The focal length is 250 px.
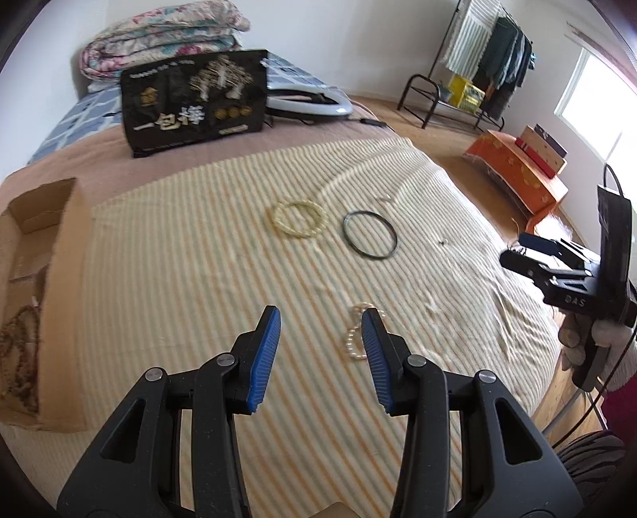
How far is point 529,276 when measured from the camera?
158mm

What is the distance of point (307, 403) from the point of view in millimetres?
162

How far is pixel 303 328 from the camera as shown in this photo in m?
0.199

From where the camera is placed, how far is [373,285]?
0.790 feet

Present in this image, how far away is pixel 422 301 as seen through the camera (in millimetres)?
243

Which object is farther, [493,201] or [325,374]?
[493,201]

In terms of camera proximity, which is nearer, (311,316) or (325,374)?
(325,374)

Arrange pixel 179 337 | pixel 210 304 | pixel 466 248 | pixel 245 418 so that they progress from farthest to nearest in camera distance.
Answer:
pixel 466 248 > pixel 210 304 > pixel 179 337 > pixel 245 418

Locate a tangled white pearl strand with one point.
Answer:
(356, 337)

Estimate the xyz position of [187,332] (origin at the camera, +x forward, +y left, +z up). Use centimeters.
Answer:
(17.2, 10.7, -6.6)

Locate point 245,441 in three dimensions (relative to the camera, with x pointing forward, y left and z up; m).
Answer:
(0.133, 0.053, -0.138)

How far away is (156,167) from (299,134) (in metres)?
0.247

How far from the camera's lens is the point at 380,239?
0.280 meters

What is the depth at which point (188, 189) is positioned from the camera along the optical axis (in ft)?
0.862

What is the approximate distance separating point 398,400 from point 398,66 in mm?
2280

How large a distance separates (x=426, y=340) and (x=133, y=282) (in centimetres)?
28.8

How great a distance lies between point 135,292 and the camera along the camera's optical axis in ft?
0.578

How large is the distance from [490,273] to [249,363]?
350mm

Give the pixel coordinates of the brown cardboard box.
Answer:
(38, 222)
